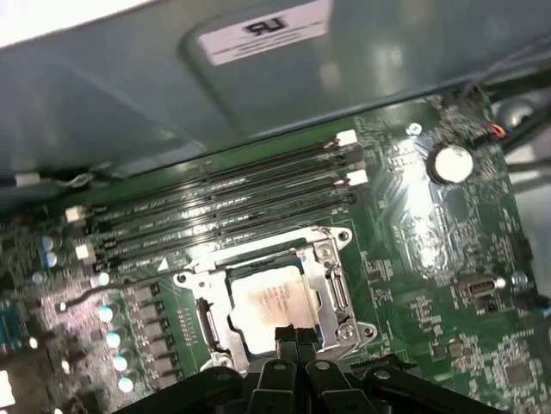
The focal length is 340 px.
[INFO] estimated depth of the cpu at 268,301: 0.187 m
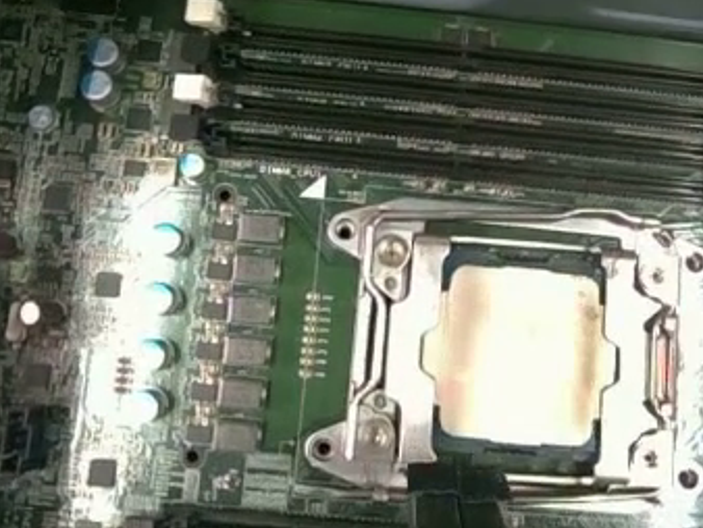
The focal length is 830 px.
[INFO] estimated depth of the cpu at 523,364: 0.210 m
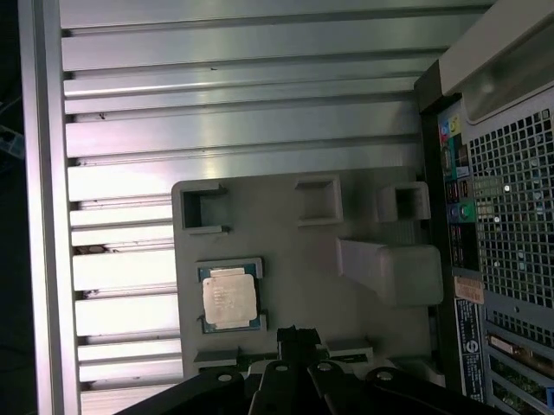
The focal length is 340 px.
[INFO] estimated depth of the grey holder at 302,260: 0.299 m
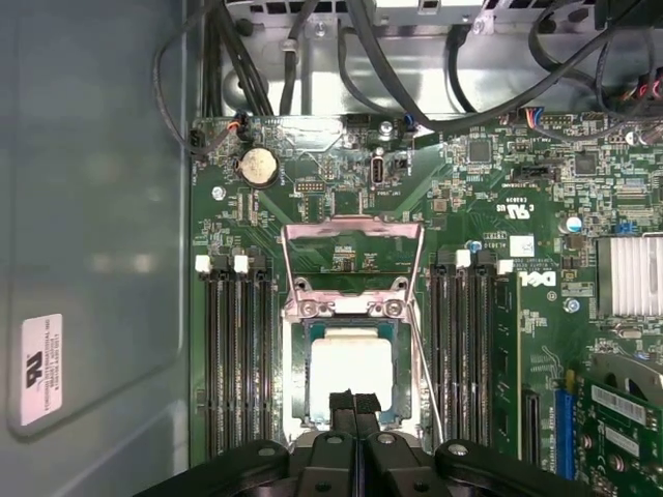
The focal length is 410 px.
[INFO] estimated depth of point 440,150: 0.231 m
